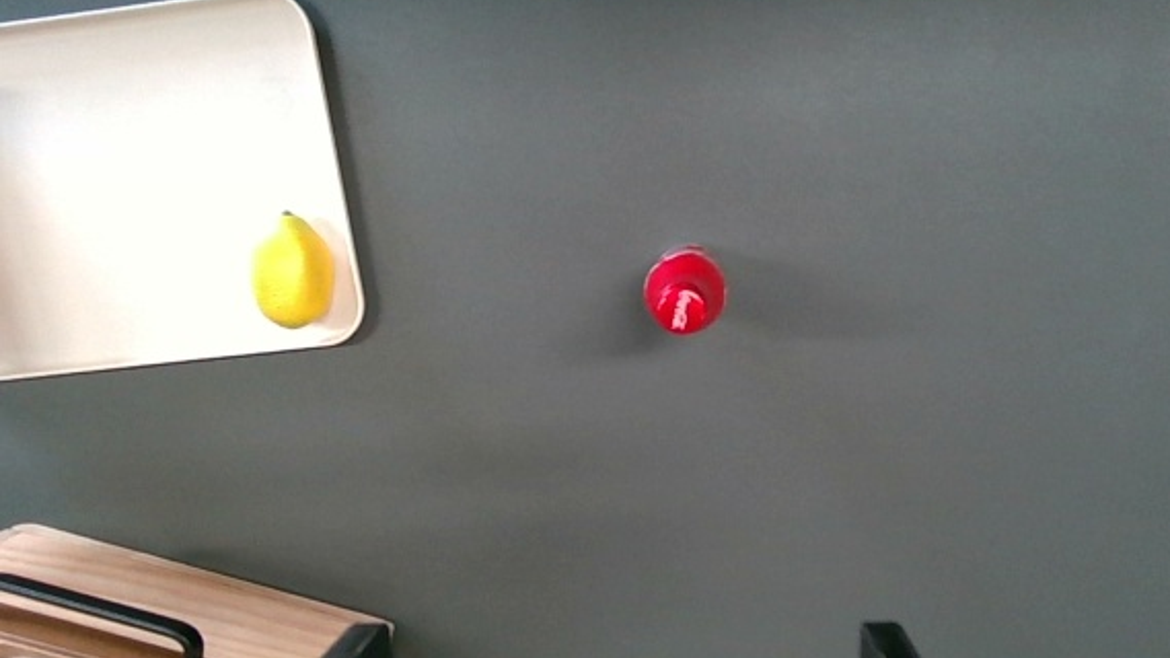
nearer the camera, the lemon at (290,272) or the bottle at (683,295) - the bottle
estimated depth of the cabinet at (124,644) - 58 centimetres
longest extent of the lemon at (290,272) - 9 centimetres
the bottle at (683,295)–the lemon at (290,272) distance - 31 centimetres
